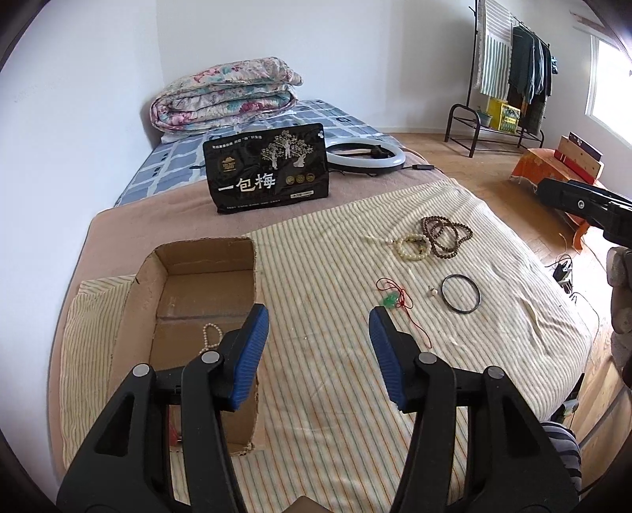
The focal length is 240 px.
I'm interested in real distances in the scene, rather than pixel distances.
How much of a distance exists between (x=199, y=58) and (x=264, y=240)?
4.793 feet

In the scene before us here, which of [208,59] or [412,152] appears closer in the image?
[412,152]

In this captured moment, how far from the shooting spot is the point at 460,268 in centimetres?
34.6

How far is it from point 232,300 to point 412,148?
1.717 meters

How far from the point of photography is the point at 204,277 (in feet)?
1.096

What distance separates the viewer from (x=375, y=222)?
42.7cm

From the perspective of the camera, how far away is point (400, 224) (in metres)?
0.418

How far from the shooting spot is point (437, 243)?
37.3 centimetres

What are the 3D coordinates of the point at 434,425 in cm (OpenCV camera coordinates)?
(2.9, 4.4, 4.3)

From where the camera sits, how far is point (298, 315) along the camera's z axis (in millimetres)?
299

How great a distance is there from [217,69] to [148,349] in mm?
1136

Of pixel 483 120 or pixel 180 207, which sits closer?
pixel 180 207

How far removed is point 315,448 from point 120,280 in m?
0.401

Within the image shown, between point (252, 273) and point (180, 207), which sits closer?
point (252, 273)

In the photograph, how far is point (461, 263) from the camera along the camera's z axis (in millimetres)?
352

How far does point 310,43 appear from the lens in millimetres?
1177

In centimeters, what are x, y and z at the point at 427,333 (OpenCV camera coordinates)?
(14.0, 10.7, 27.2)

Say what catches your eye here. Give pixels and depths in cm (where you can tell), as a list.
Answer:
- cardboard box (205, 292): 31.6 cm
- pearl necklace (209, 336)
- striped sheet (336, 355): 26.1 cm
